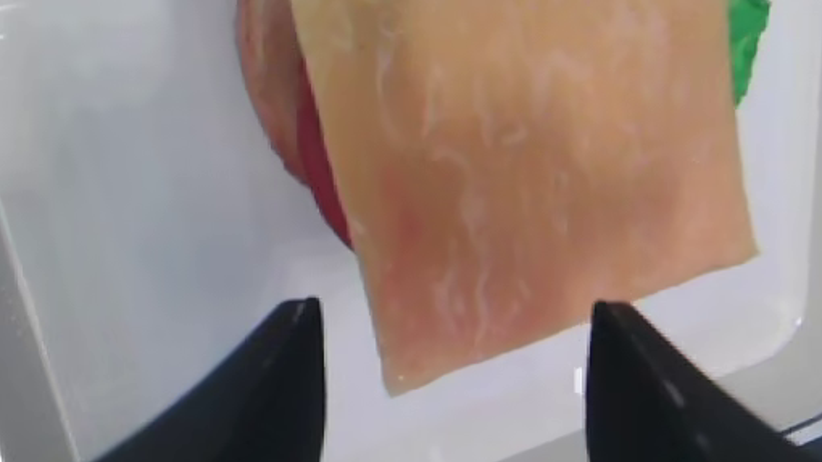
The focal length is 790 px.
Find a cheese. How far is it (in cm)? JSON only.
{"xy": [521, 82], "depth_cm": 15.0}
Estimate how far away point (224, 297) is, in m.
0.20
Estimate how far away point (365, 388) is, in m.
0.22
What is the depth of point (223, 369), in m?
0.09
